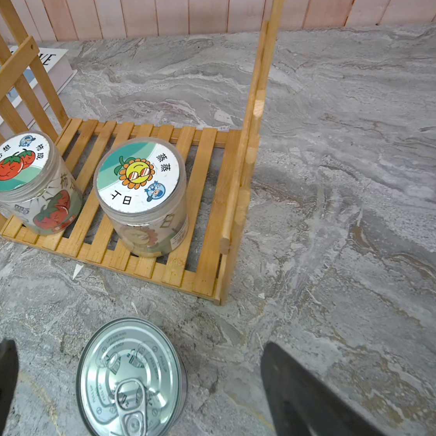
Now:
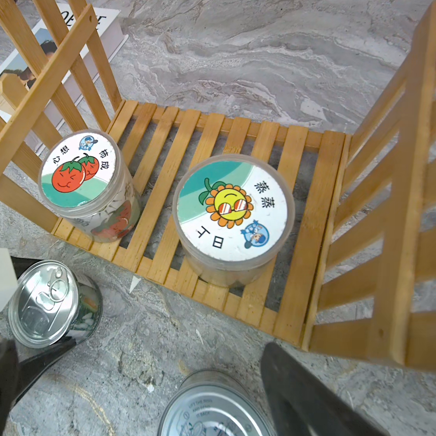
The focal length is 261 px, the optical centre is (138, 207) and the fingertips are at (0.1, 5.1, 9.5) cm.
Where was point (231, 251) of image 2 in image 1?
[136, 205]
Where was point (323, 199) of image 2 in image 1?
[228, 179]
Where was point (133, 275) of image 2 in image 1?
[76, 263]
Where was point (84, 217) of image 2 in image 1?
[23, 203]
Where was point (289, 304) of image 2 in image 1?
[204, 264]
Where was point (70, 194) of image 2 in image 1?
[8, 181]
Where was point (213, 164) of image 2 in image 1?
[127, 146]
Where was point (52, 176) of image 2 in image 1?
out of view
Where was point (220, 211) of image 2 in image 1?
[130, 178]
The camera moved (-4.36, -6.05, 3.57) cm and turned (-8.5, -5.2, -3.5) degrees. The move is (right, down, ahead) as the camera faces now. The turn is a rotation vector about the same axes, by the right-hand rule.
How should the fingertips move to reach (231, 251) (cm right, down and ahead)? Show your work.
Match in image 1: (136, 205)
Lens distortion: small
Corrected for the turn = (136, 205) rotated by (8.5, 5.2, 3.5) degrees = (161, 166)
Parallax in y = 166 − 251 = -85 px
Pixels from centre = 166 − 207 = -41 px
Depth = (focal length × move down − pixels from centre × move ahead) ÷ parallax = (261 × (-6.05) − (-41) × 3.57) ÷ (-85) = (-1579.05 − (-146.37)) ÷ (-85) = -1432.68 ÷ (-85) = 16.9 cm
Right of the camera ≈ 6.0 cm
Down from the camera ≈ 2.6 cm
Offset = (right, down, depth) − fingertips = (6.0, 2.6, 16.9) − (0.1, 5.1, 9.5) = (5.9, -2.5, 7.4) cm
Between the fingers? no
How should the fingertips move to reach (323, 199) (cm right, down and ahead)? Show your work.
Match in image 1: (228, 179)
Lens distortion: small
Corrected for the turn = (228, 179) rotated by (8.5, 5.2, 3.5) degrees = (261, 144)
Parallax in x = 261 − 323 = -62 px
Pixels from centre = 261 − 138 = 123 px
Depth = (focal length × move right − pixels from centre × move ahead) ÷ parallax = (261 × (-4.36) − 123 × 3.57) ÷ (-62) = (-1137.96 − 439.11) ÷ (-62) = -1577.07 ÷ (-62) = 25.4 cm
Right of the camera = (x − centre x) × depth ÷ focal length = (323 − 138) × 25.4 ÷ 261 = 18.0 cm
Down from the camera = (y − centre y) × depth ÷ focal length = (199 − 207) × 25.4 ÷ 261 = -0.8 cm
Offset = (right, down, depth) − fingertips = (18.0, -0.8, 25.4) − (0.1, 5.1, 9.5) = (17.9, -5.9, 15.9) cm
Between the fingers? no
